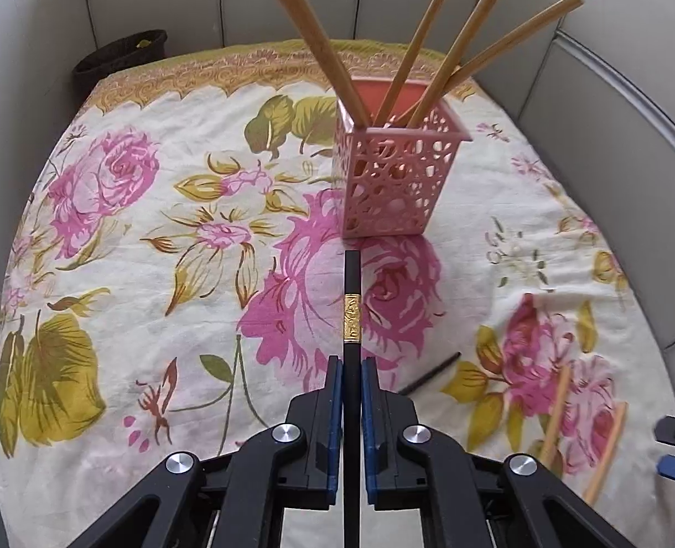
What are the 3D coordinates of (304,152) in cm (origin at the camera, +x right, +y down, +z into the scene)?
(-3.2, -11.7, 31.3)

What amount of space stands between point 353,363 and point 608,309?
0.884ft

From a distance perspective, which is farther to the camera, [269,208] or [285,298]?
[269,208]

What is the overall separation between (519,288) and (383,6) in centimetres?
100.8

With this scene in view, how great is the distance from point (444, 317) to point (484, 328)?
0.032 m

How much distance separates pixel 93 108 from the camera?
34.6 cm

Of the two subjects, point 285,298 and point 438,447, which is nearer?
point 438,447

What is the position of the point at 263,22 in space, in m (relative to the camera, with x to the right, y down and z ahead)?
(-0.227, -0.738, 0.785)

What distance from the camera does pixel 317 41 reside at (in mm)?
99

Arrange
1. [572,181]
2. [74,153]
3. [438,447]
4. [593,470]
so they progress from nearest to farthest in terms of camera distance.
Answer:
[438,447]
[593,470]
[74,153]
[572,181]

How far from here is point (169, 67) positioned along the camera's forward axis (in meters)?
0.410

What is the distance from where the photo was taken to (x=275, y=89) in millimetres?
373

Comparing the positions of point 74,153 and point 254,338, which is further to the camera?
point 74,153

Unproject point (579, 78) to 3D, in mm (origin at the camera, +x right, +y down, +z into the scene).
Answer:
(565, -476, 559)

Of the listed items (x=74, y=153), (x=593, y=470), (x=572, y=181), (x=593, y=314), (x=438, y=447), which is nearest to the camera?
(x=438, y=447)

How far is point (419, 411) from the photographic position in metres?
0.192

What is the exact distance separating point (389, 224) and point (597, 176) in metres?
0.686

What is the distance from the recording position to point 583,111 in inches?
22.99

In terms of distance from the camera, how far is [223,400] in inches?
7.41

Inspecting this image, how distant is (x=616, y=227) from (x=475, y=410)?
688mm

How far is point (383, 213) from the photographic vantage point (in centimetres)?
24.2

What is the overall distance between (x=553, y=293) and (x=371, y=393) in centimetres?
21.9

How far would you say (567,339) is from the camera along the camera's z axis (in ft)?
0.726
